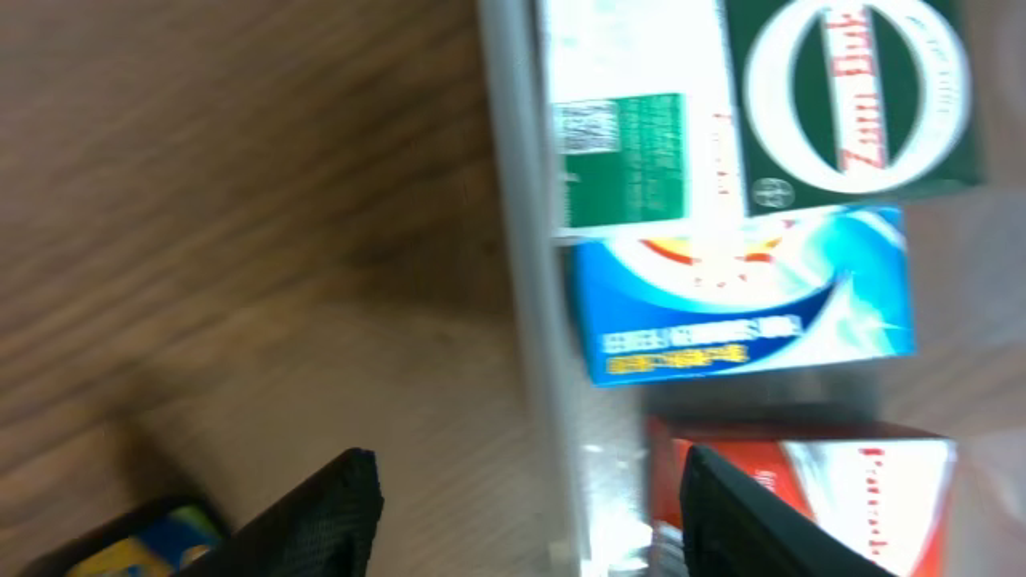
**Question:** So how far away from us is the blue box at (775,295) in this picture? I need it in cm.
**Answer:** 16.0 cm

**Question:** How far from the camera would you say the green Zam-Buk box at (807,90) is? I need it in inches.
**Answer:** 5.7 in

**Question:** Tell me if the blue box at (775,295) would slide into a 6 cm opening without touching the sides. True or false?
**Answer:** True

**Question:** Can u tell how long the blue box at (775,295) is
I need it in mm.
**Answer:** 102 mm

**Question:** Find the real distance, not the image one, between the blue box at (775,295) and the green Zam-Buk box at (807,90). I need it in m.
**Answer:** 0.060 m

